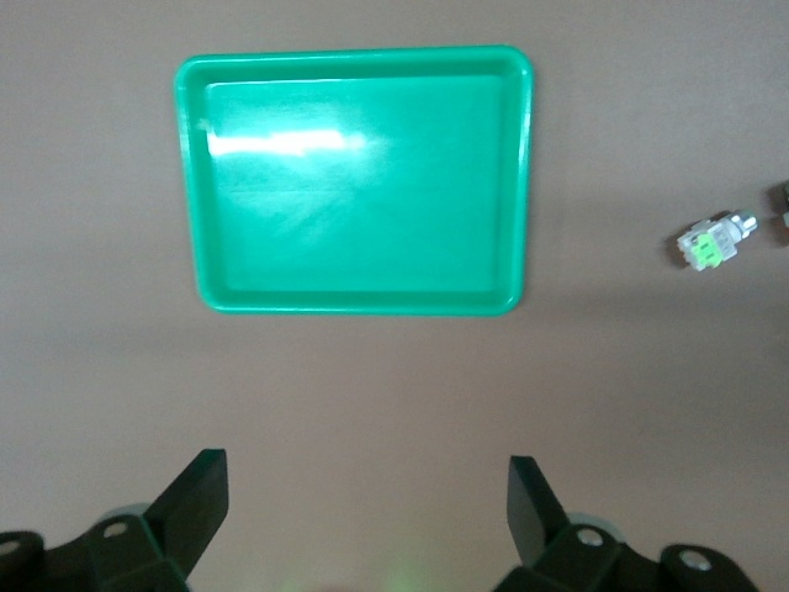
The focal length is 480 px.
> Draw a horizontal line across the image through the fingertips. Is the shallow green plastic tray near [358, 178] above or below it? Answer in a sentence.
In the image, the shallow green plastic tray near [358, 178] is above the fingertips.
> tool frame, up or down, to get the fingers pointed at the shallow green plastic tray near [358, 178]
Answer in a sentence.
In the end effector's frame, the vertical direction toward the shallow green plastic tray near [358, 178] is up.
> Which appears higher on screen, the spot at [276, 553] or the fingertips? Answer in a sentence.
The fingertips are higher in the picture.
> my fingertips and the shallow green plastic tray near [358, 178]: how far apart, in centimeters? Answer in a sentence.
From the end effector fingertips to the shallow green plastic tray near [358, 178] it is 37 cm.
